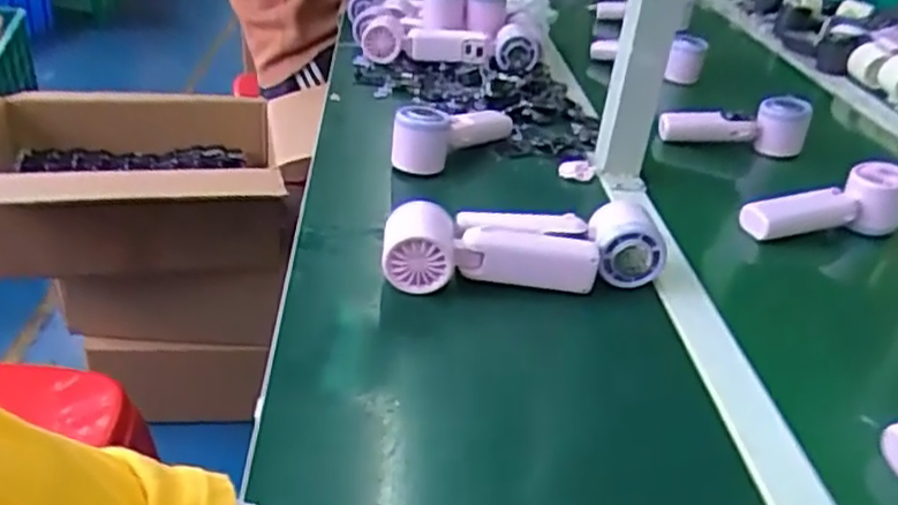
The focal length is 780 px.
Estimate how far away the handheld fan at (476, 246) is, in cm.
62.9
